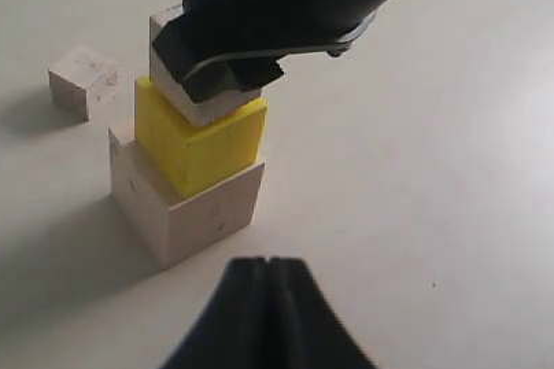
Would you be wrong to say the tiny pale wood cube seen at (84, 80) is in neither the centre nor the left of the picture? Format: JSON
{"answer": "yes"}
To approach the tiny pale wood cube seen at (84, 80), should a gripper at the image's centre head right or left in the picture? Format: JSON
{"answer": "left"}
